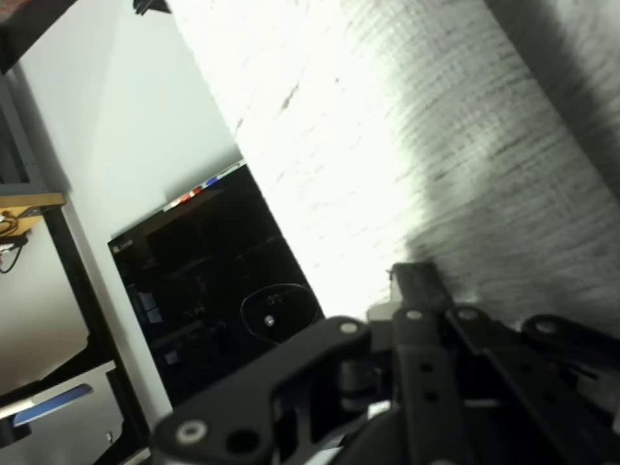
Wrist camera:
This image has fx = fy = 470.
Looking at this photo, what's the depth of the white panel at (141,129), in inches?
Looks like 66.4 inches.
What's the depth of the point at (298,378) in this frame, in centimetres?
I'd estimate 10.5 centimetres.
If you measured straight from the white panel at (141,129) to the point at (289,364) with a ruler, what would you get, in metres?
About 1.731 metres, straight-line.
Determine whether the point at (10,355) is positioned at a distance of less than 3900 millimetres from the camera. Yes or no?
yes
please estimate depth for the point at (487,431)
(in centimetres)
It's roughly 8.8 centimetres from the lens.
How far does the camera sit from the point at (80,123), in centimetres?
Its depth is about 183.2 centimetres.
